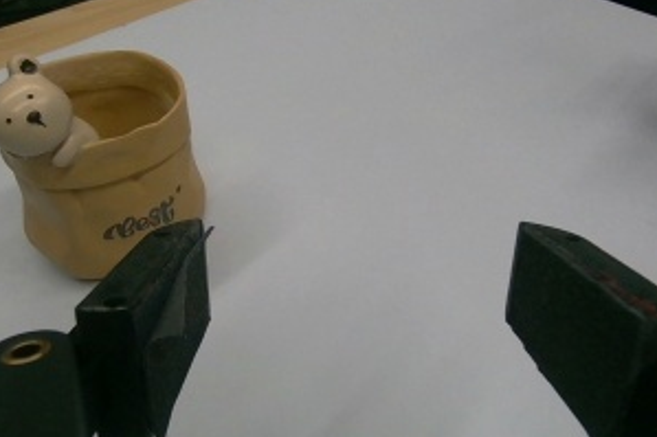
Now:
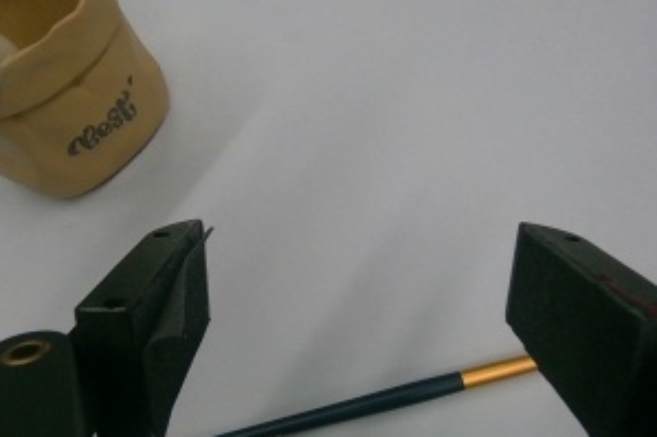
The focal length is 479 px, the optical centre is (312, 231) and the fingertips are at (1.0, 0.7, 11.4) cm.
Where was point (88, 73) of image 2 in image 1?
[147, 173]
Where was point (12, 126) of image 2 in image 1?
[67, 199]
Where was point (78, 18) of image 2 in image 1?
[156, 128]
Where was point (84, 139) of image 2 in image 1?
[122, 227]
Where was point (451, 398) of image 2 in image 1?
out of view
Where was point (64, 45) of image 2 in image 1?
[138, 144]
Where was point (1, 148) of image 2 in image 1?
[46, 217]
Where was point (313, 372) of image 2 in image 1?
out of view
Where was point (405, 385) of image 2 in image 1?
out of view
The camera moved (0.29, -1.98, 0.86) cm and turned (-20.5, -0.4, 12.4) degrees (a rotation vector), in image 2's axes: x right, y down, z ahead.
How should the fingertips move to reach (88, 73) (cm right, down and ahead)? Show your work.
Match in image 1: (147, 173)
Lens distortion: small
Corrected for the turn = (147, 173) rotated by (20.5, 0.4, -12.4) degrees = (105, 27)
Shift in y = 27 - 73 = -46 px
Pixels from centre = 27 - 231 = -204 px
Depth = (focal length * move down - pixels from centre * move ahead) / shift = (479 * (-1.98) - (-204) * 0.86) / (-46) = (-948.42 - (-175.44)) / (-46) = -772.98 / (-46) = 16.8 cm
Right of the camera = (x - centre x) * depth / focal length = (88 - 312) * 16.8 / 479 = -7.9 cm
Down from the camera = (y - centre y) * depth / focal length = (73 - 231) * 16.8 / 479 = -5.5 cm
Offset = (right, down, depth) - fingertips = (-7.9, -5.5, 16.8) - (1.0, 0.7, 11.4) = (-8.9, -6.2, 5.4) cm
Between the fingers? no
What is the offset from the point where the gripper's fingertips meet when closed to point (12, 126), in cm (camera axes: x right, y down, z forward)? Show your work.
Match in image 1: (67, 199)
Lens distortion: small
Corrected for the turn = (67, 199) rotated by (20.5, 0.4, -12.4) degrees = (33, 76)
Shift in y = 76 - 126 = -50 px
Pixels from centre = 76 - 231 = -155 px
Depth = (focal length * move down - pixels from centre * move ahead) / shift = (479 * (-1.98) - (-155) * 0.86) / (-50) = (-948.42 - (-133.3)) / (-50) = -815.12 / (-50) = 16.3 cm
Right of the camera = (x - centre x) * depth / focal length = (12 - 312) * 16.3 / 479 = -10.2 cm
Down from the camera = (y - centre y) * depth / focal length = (126 - 231) * 16.3 / 479 = -3.6 cm
Offset = (right, down, depth) - fingertips = (-10.2, -3.6, 16.3) - (1.0, 0.7, 11.4) = (-11.2, -4.3, 4.9) cm
Between the fingers? no
